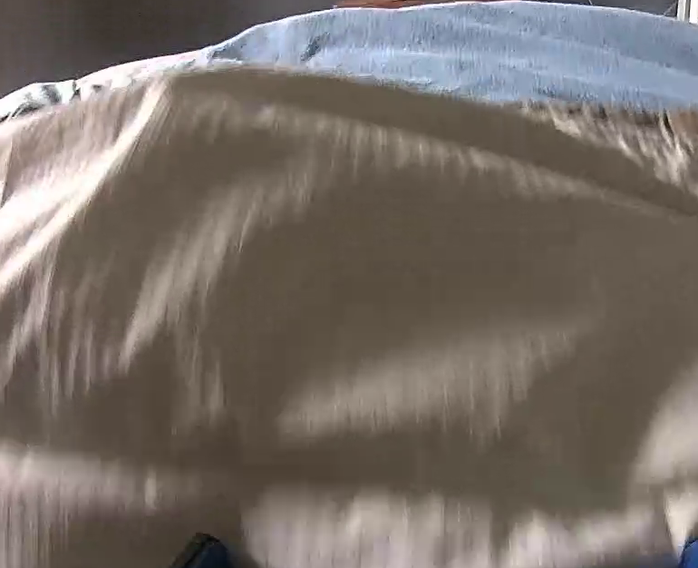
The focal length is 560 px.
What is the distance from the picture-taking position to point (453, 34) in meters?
0.527

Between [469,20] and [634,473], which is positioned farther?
[469,20]

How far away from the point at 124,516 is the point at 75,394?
3.3 cm

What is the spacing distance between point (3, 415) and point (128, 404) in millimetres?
43

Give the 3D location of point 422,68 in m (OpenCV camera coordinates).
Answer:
(0.064, -0.215, 0.522)

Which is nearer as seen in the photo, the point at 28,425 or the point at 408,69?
the point at 28,425

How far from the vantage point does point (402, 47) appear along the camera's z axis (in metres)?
0.559

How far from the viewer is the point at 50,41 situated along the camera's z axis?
5.778 feet

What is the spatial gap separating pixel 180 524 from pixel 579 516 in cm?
8.8

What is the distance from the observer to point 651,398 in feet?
0.372

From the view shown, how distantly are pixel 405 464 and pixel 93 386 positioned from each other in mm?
78

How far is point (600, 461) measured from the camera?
107 millimetres

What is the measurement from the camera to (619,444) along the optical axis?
0.357ft

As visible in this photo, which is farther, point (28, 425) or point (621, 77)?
point (621, 77)

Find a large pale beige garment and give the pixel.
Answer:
[371, 341]

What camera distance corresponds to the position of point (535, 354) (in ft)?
0.392

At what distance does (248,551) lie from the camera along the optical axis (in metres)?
0.108

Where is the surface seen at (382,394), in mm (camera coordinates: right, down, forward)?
(7, 24, 121)
